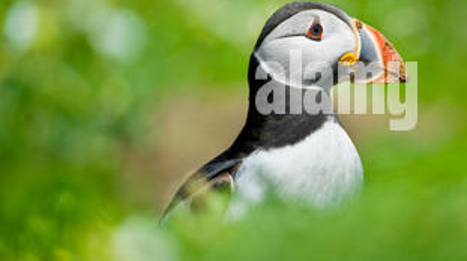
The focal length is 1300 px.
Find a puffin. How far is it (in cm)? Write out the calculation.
Pixel: (296, 113)
Opposite edges: (227, 218), (353, 20)
Span in pixels = √((353 - 227)² + (218 - 20)²) = 235 px
True span ≈ 15.5 cm
Depth = focal length · true span / span in pixels = 1300 · 15.5 / 235 = 85.7 cm
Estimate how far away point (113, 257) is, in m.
0.675
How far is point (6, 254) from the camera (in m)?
0.714
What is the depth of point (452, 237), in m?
0.659
